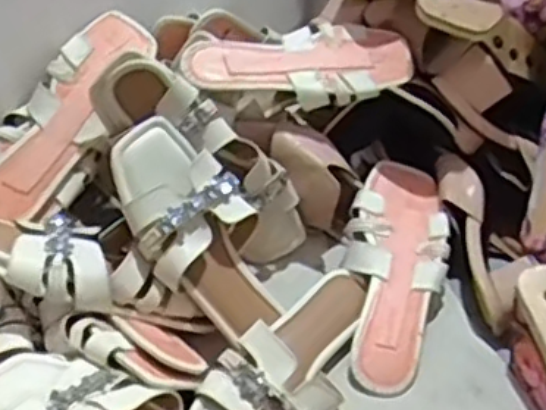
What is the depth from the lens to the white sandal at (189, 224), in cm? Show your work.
Opposite edges: (133, 129), (240, 343)
Physical span across the view ≈ 20.7 cm
Apparent span = √((240 - 133)² + (343 - 129)²) = 239 px
Focal length ≈ 820 px
Depth = focal length × physical span / apparent span = 820 × 20.7 / 239 = 71.0 cm
